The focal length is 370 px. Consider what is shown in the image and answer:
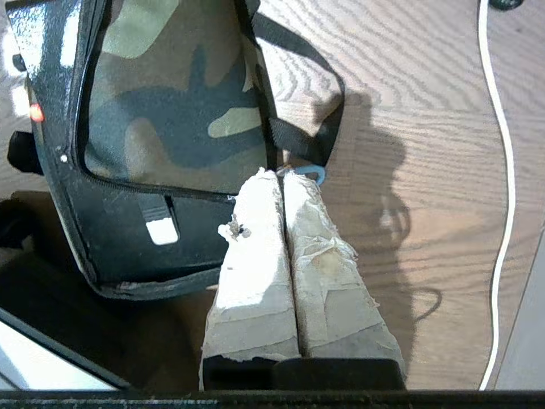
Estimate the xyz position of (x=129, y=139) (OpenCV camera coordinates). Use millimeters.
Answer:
(-111, -50, 275)

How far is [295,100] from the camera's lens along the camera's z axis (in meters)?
0.463

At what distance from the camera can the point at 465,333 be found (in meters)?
0.582

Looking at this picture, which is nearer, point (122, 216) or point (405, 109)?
point (122, 216)

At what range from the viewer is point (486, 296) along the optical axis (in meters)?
0.564

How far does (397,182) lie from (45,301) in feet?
1.404

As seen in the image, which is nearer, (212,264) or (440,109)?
(212,264)

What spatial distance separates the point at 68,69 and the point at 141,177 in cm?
11.6

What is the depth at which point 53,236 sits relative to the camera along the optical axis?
50.2 cm

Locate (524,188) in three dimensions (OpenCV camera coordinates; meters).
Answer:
(0.339, -0.021, 0.512)

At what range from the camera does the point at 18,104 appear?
454 mm

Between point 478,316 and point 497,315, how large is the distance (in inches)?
1.16

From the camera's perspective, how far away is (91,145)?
0.265 meters

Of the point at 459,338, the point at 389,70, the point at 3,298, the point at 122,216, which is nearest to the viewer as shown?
the point at 3,298

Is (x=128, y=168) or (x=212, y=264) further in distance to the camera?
(x=212, y=264)

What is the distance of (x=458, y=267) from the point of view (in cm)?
54.3

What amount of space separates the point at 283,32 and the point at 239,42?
0.433 ft

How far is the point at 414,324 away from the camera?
572 millimetres

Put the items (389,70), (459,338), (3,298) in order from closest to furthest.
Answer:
(3,298) < (389,70) < (459,338)

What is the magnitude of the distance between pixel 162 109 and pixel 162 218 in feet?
0.345

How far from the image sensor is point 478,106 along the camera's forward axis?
0.475 metres

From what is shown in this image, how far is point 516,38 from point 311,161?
0.930 ft

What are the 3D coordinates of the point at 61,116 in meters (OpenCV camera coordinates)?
(-0.189, -0.079, 0.312)
